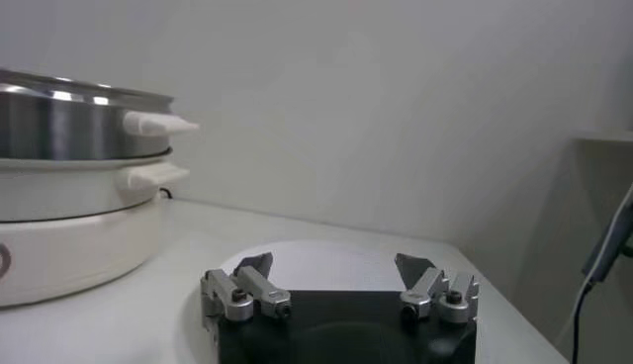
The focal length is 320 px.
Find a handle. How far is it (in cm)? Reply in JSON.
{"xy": [143, 124], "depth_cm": 32.8}
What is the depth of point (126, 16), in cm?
65.5
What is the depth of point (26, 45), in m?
0.68
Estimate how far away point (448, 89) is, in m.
0.65
